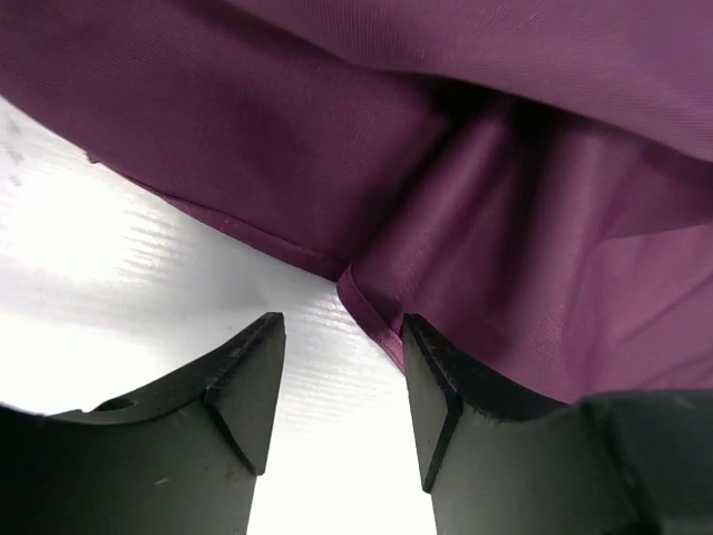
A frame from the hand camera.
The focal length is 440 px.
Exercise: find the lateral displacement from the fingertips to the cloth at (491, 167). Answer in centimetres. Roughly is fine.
Right: 5 cm.
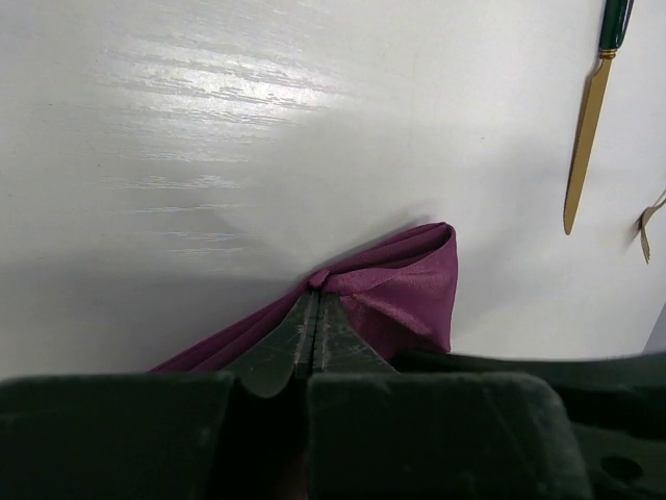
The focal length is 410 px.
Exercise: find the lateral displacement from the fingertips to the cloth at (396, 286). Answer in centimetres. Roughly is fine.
Right: 3 cm.
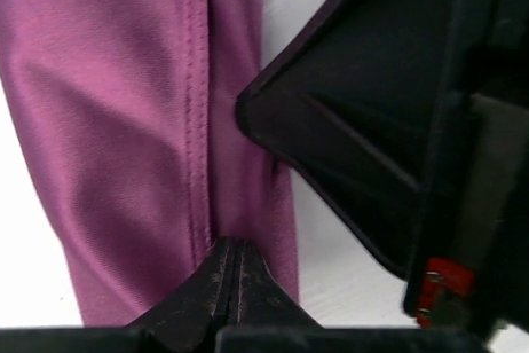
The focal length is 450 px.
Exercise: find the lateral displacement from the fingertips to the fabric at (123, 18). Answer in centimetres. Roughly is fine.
Left: 3 cm.
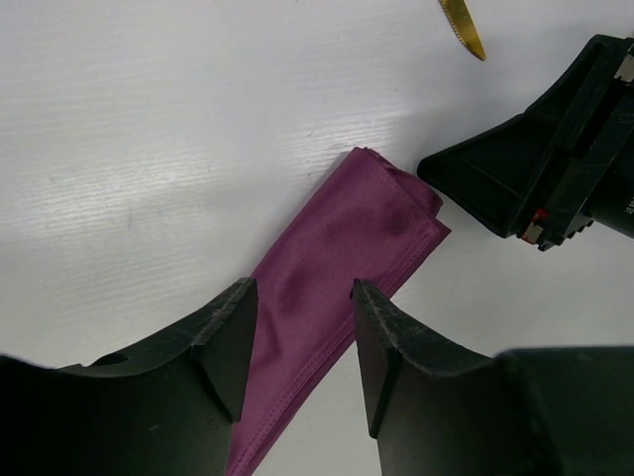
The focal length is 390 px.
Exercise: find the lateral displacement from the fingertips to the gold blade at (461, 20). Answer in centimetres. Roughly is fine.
Right: 11 cm.
